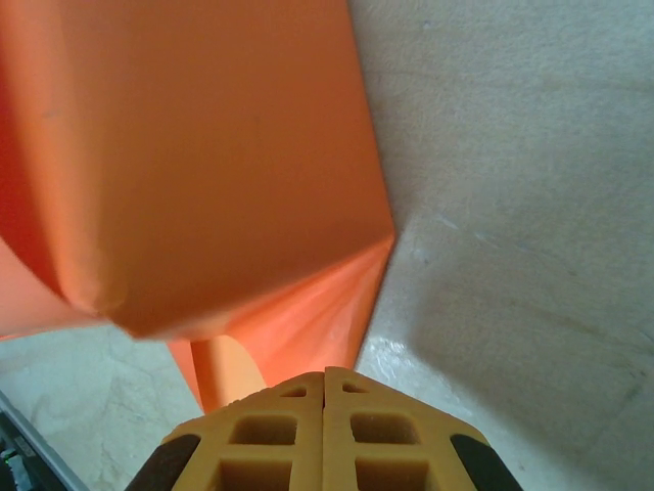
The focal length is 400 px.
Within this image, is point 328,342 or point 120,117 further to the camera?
point 328,342

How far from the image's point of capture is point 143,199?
71 mm

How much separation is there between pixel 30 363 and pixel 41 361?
0.111 ft

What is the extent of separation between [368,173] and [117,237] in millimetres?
56

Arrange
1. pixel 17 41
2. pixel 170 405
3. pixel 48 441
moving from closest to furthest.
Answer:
pixel 17 41 → pixel 170 405 → pixel 48 441

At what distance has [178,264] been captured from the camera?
75 millimetres

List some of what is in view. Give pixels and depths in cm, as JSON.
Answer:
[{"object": "paper", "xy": [205, 153], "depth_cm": 7.7}]

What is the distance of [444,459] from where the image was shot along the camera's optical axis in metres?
0.058

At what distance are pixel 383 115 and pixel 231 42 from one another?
0.128ft

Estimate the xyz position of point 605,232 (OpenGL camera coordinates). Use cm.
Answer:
(5.2, 0.2, -7.4)

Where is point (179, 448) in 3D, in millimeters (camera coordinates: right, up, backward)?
(-22, -31, -60)

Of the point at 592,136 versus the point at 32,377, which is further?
the point at 32,377

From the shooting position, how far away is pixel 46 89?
0.064 metres

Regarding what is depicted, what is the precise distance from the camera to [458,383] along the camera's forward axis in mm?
97

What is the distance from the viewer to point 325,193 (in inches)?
3.59

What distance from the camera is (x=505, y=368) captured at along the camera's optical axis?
8.9 centimetres

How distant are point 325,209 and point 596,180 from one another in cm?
5.3

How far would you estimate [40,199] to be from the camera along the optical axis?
6.6cm
